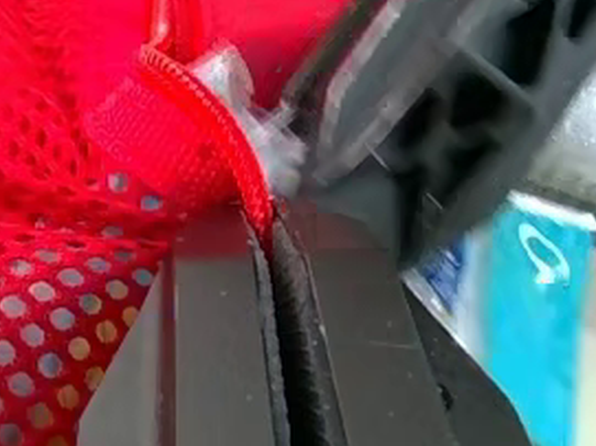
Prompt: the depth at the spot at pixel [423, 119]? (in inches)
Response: ~4.3 in.

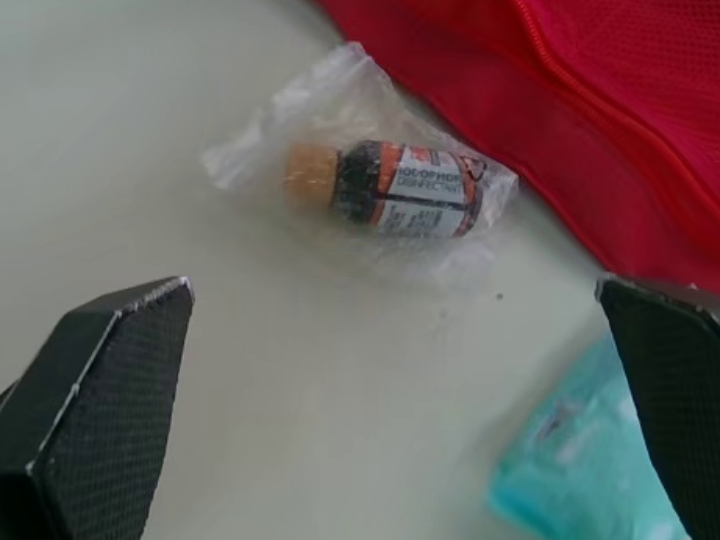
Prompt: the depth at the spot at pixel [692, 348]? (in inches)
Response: ~3.0 in.

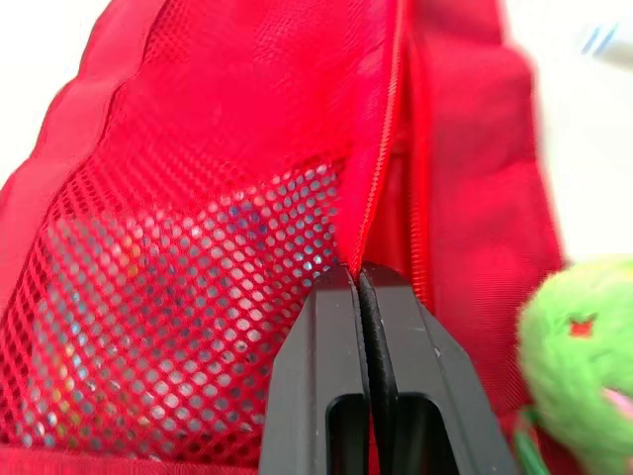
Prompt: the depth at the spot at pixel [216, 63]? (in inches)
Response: ~6.1 in.

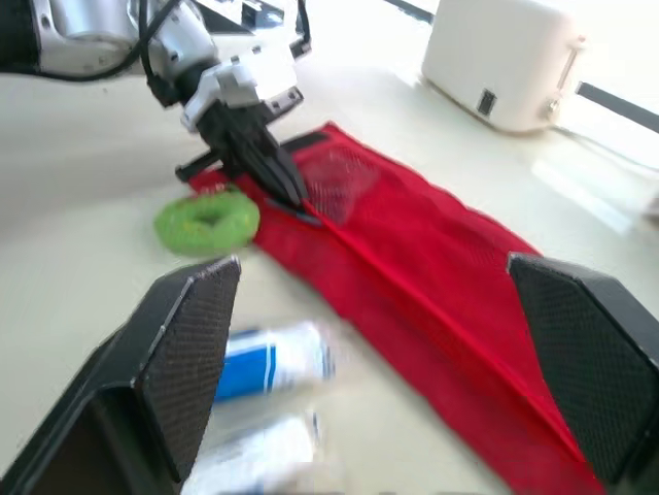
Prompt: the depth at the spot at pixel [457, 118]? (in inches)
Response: ~22.7 in.

